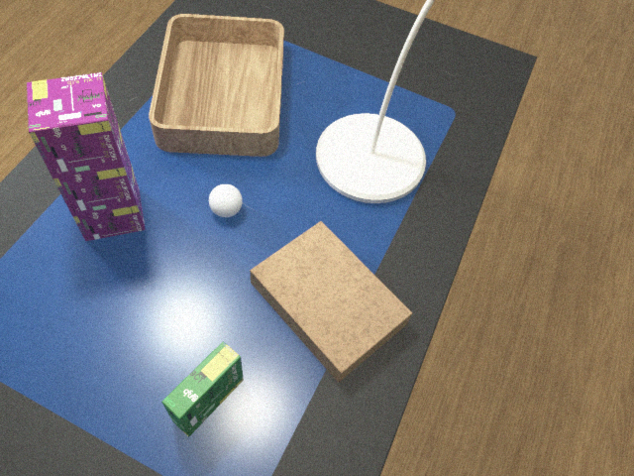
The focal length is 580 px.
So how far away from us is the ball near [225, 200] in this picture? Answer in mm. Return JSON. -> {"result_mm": 734}
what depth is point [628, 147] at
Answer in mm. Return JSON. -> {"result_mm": 1757}
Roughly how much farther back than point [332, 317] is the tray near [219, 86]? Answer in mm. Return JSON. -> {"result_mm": 218}
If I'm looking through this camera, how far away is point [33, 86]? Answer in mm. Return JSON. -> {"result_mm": 589}
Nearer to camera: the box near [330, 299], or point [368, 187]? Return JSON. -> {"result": "box near [330, 299]"}
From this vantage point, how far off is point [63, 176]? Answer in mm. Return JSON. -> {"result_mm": 624}
